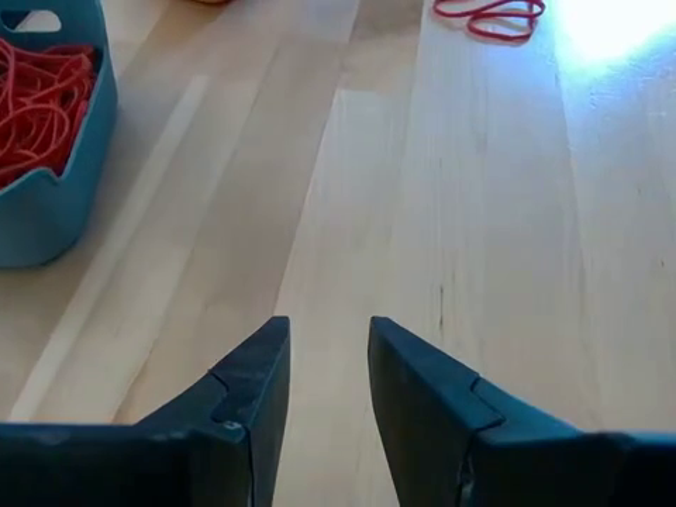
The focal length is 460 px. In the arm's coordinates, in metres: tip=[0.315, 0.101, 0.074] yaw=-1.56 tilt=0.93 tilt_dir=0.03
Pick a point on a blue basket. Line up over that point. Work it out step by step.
Blue basket: at (20, 226)
Spot straight below the gripper: (321, 426)
Offset right in the picture: about -0.124 m
Offset up in the picture: about 0.070 m
Picture right, in the arm's axes = (cos(yaw), sin(yaw)) = (cos(-1.56), sin(-1.56)) = (0.011, -1.000)
Picture up, in the arm's axes = (-sin(yaw), cos(yaw)) = (1.000, 0.011)
Move = offset right * picture right + offset up * picture up = -0.124 * (0.011, -1.000) + 0.070 * (1.000, 0.011) = (0.069, 0.125) m
Goal = tip + move = (0.315, 0.101) + (0.069, 0.125) = (0.384, 0.226) m
Distance to move = sqrt(0.069^2 + 0.125^2) = 0.143 m
Lined up to begin with (within 0.02 m)? 0.143 >= 0.02, so no
